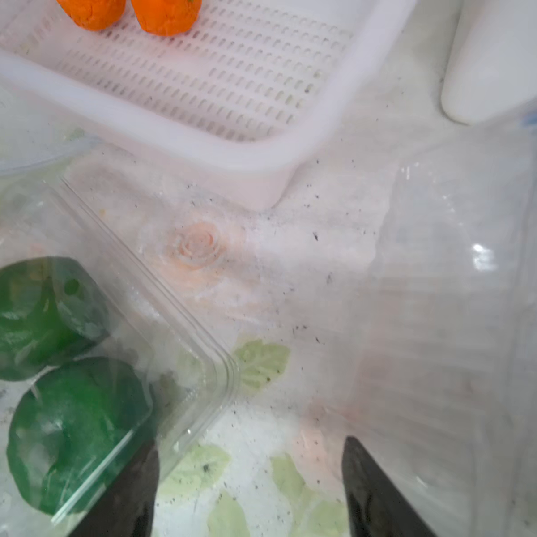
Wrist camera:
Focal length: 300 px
If this photo were rotated a quarter turn counterclockwise, would the green fruit near (33, 317) end up above or below the orange near (164, 17)?
Answer:
Below.
If the camera fired its flash, would the green fruit near (33, 317) catch more of that light than the orange near (164, 17)?
Answer:
Yes.
Assuming x increases rightward, does the orange near (164, 17) have a smaller x-coordinate than the image's centre pixel?
Answer:
Yes.
Which would a lidar pulse from the camera bounce back from later: the orange near (164, 17) or the green fruit near (33, 317)?
Answer:
The orange.
